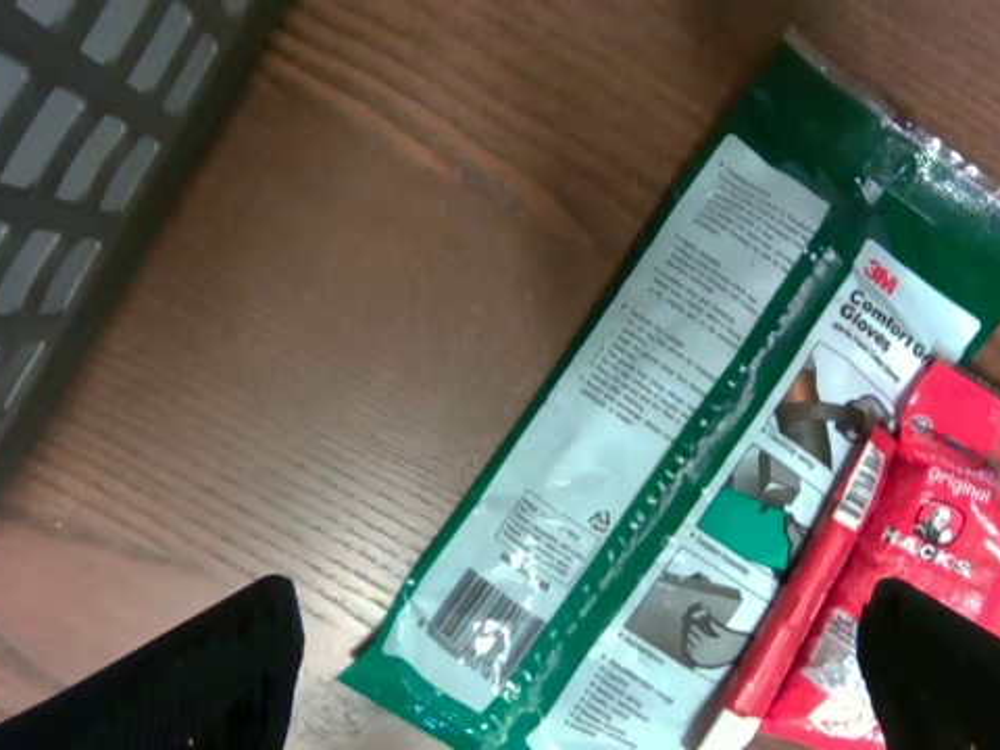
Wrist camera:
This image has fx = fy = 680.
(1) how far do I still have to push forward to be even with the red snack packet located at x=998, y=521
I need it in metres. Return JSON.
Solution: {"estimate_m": 0.128}
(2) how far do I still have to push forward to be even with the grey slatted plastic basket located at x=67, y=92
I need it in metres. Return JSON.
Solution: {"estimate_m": 0.102}
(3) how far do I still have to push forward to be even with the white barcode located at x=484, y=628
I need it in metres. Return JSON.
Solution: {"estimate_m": 0.119}
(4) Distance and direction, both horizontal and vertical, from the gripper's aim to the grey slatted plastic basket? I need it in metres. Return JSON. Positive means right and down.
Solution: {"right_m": -0.121, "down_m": -0.063}
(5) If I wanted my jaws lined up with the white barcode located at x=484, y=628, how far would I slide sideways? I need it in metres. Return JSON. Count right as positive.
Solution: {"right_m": -0.034}
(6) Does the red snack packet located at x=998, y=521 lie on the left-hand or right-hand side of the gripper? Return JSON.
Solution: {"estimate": "right"}
